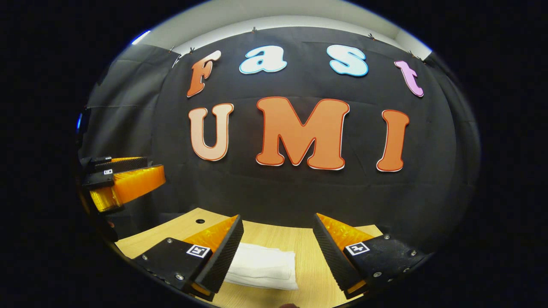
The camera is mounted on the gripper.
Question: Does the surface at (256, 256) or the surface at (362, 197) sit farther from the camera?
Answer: The surface at (362, 197)

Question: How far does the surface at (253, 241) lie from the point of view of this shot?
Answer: Around 51.9 cm

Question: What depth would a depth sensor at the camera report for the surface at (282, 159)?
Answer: Around 55.3 cm

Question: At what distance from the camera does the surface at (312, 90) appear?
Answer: Around 47.4 cm

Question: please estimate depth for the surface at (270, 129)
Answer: Around 53.7 cm

